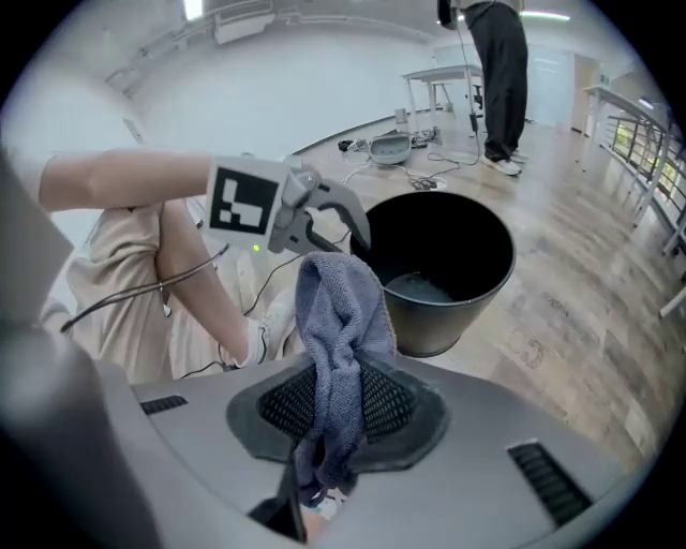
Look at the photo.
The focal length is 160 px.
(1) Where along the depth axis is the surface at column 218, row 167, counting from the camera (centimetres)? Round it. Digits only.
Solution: 9
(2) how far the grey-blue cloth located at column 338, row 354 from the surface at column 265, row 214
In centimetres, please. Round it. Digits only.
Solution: 13
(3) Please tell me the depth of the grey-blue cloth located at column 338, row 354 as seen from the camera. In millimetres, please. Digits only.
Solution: 89
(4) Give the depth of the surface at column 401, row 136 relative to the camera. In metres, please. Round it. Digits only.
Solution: 1.02
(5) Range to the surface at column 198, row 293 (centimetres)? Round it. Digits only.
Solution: 25
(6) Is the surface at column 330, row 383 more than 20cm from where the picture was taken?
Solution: No
